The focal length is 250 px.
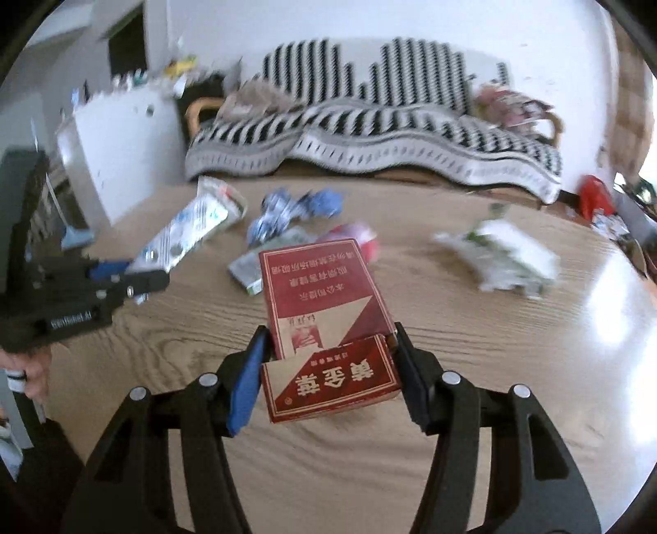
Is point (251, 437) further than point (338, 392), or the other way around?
point (251, 437)

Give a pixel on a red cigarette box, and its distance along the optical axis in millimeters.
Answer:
(324, 312), 111 millimeters

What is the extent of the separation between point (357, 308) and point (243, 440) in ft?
0.444

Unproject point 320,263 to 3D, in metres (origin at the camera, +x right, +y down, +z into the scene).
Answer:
(-0.005, -0.003, 0.127)

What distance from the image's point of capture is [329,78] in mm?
1082

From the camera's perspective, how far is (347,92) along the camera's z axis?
1.097 metres

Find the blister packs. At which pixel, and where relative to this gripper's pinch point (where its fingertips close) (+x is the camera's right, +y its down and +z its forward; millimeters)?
(180,239), offset (-125, -62, 53)

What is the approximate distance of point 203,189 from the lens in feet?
1.042

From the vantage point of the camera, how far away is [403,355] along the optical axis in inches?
3.71

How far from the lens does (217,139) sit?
892 millimetres

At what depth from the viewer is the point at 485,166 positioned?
28.99 inches

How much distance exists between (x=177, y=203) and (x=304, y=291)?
0.486 m

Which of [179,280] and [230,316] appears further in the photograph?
[179,280]

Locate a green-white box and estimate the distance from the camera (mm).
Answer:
[251,271], 257 mm

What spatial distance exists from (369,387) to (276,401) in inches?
1.43

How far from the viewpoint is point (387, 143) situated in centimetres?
78.6

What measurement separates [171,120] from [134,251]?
147.2cm

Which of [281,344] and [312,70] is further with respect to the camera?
[312,70]

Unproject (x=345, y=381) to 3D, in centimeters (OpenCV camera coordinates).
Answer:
(0.6, 4.3, 9.0)

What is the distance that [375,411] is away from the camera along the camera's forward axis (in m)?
0.160
